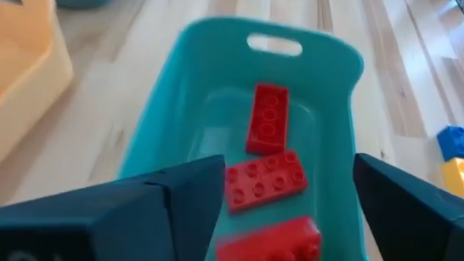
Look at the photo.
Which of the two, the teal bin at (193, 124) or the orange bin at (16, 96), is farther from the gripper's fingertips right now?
the orange bin
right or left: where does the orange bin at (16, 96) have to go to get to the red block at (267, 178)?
right
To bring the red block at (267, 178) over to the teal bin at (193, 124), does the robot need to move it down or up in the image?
up
